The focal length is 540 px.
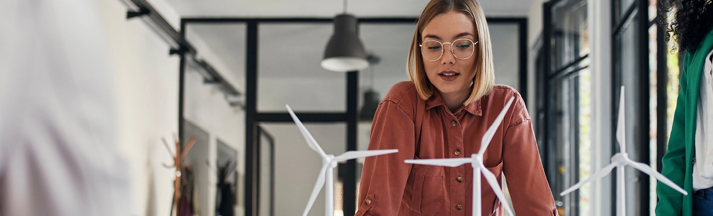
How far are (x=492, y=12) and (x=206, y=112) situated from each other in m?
3.22

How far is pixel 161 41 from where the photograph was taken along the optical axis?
5129 mm

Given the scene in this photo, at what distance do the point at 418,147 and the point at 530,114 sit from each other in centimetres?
430

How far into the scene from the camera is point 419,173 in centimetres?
130

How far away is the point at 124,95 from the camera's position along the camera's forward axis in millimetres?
4086

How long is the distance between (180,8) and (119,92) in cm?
192

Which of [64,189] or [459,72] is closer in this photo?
[64,189]

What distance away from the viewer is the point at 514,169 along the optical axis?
4.16 feet

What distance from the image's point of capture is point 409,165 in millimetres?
1268

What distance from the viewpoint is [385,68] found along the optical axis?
18.7 feet

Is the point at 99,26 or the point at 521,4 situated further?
the point at 521,4

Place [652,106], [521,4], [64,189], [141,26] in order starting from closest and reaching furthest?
[64,189] → [652,106] → [141,26] → [521,4]

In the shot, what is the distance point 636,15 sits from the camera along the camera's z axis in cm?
292

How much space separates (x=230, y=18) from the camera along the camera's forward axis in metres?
5.91

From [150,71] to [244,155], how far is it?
4.73 feet

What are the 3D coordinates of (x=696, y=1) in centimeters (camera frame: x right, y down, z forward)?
(84, -27, 134)

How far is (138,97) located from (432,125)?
3637 millimetres

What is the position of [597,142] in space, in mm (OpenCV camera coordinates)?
(1520, 218, 3400)

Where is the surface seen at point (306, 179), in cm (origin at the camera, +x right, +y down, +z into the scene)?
(-53, 76, 571)

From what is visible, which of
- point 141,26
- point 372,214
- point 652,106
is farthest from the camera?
point 141,26

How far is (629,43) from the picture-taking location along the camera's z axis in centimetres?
316

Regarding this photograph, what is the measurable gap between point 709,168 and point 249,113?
4.94 metres

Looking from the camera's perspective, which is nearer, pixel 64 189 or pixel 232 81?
pixel 64 189
